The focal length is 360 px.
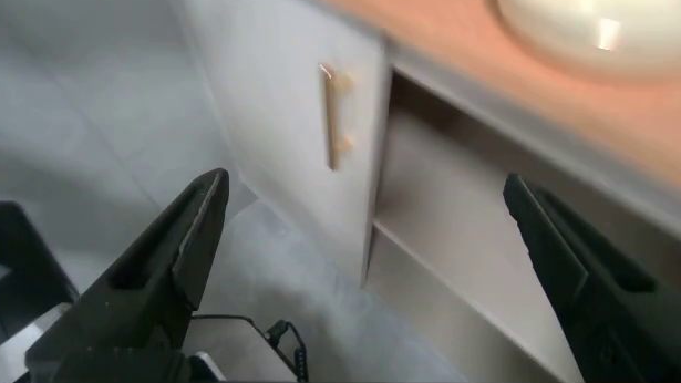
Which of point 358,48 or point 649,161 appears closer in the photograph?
point 649,161

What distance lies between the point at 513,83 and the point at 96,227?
0.856 m

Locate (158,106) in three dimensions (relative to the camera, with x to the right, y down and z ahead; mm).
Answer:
(-364, -170, 724)

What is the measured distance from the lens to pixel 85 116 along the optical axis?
647 millimetres

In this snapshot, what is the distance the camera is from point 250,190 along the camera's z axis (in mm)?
1025

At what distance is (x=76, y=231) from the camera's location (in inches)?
29.86

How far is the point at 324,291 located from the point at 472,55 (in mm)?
738

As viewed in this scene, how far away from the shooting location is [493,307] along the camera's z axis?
1.684 ft

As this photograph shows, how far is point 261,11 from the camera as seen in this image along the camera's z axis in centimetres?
41.1

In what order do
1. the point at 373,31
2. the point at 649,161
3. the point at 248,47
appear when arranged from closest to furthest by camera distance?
1. the point at 649,161
2. the point at 373,31
3. the point at 248,47

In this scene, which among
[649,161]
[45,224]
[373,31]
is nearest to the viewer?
[649,161]

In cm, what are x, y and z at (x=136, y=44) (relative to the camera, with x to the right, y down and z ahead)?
(-35.6, -25.7, 63.0)

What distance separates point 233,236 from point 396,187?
22.35 inches

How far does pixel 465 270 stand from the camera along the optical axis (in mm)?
537

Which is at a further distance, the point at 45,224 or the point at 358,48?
the point at 45,224

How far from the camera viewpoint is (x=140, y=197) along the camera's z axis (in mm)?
821

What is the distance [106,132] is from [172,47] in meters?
0.206

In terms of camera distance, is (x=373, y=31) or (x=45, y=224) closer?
(x=373, y=31)

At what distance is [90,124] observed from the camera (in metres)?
0.660

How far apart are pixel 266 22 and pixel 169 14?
1.029ft

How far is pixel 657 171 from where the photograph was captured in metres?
0.219

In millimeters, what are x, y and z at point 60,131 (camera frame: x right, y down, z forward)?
(-493, -106, 633)

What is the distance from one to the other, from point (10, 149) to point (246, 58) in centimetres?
44.2
